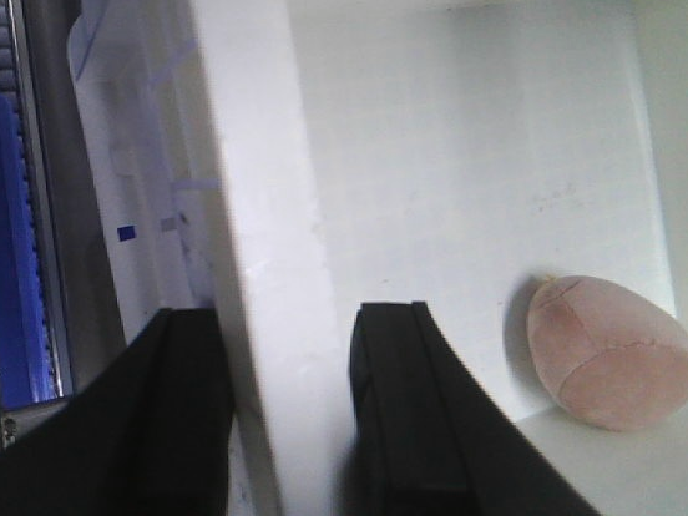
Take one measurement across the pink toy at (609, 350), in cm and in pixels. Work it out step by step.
Physical size ≈ 8.2 cm
Edge pixels: (577, 417), (637, 296)
Size in the image = √((637 - 577)² + (417 - 296)²) = 135 px
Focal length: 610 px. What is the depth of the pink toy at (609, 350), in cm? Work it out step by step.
Depth = focal length × physical size / size in the image = 610 × 8.2 / 135 = 37.1 cm
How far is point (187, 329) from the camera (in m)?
0.10
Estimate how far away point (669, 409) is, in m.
0.33
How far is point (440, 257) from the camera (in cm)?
36.2
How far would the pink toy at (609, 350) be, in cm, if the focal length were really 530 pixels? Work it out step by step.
Depth = focal length × physical size / size in the image = 530 × 8.2 / 135 = 32.2 cm
